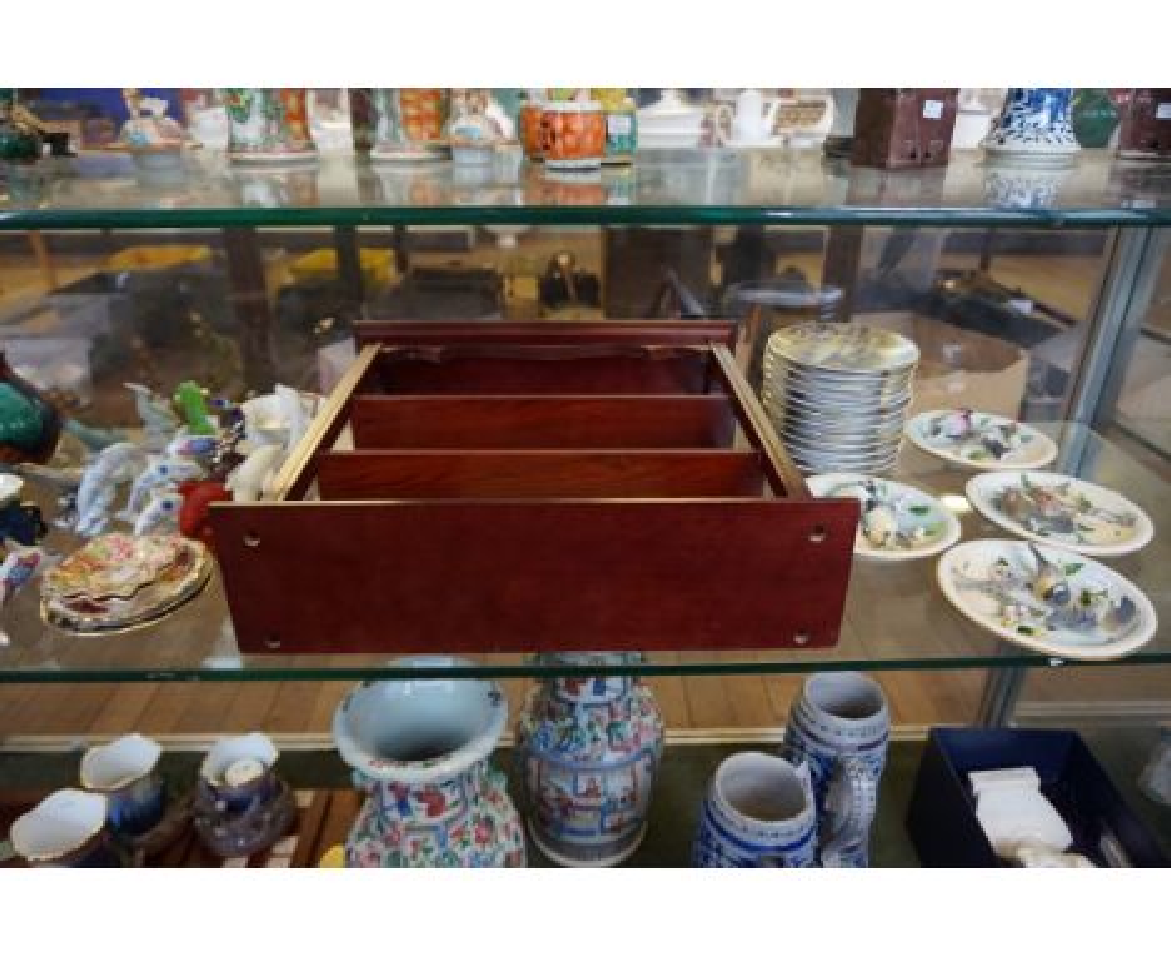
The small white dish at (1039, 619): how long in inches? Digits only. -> 4.7
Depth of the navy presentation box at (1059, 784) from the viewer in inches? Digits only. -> 33.0
